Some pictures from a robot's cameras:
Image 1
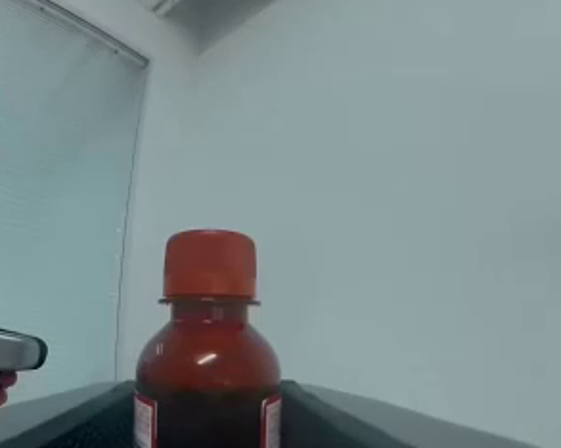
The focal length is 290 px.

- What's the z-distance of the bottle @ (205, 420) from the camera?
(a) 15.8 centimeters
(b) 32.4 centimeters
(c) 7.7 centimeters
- c
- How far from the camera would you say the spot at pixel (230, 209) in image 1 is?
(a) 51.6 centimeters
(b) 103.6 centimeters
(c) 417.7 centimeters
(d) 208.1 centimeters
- b
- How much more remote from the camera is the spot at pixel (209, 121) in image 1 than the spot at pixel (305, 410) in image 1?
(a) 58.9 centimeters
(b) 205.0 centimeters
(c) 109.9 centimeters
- c
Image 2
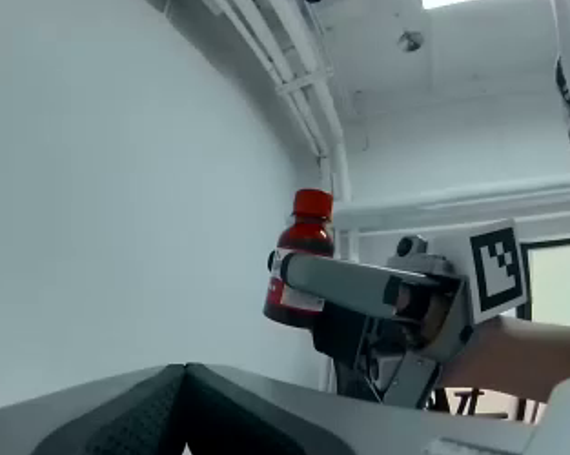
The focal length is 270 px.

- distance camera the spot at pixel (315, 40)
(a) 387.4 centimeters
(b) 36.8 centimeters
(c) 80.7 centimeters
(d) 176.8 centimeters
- d
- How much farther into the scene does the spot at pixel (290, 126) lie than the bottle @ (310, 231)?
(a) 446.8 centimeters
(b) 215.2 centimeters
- b
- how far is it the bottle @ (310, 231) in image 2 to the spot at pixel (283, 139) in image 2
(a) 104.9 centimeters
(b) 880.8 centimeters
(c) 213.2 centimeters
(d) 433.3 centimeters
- c
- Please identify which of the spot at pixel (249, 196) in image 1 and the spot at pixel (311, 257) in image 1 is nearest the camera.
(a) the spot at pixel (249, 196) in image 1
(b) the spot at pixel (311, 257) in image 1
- b
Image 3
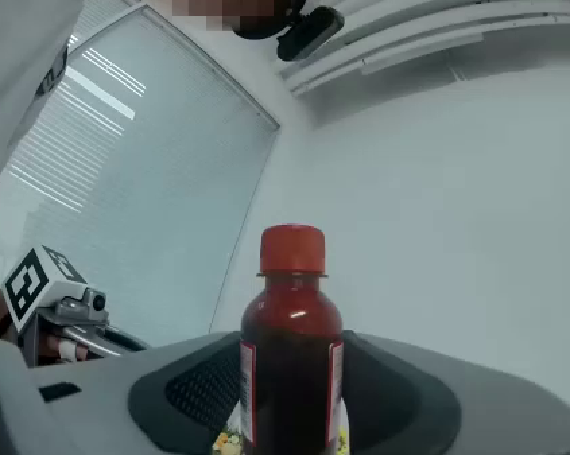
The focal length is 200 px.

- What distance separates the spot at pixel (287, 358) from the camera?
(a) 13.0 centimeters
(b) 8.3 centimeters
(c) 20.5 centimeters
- b
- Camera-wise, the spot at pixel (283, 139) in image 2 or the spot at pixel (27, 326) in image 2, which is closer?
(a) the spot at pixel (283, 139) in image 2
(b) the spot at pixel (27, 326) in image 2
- b
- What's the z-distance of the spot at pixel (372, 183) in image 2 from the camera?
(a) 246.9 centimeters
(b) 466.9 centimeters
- a
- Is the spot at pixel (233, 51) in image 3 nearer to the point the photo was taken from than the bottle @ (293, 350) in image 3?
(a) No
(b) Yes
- a
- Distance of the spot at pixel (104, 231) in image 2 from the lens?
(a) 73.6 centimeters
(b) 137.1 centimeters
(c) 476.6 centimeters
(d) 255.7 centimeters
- a
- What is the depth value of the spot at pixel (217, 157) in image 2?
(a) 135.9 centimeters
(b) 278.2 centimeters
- a
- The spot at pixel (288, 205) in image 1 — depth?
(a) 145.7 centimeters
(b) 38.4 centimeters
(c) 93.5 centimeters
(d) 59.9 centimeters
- c
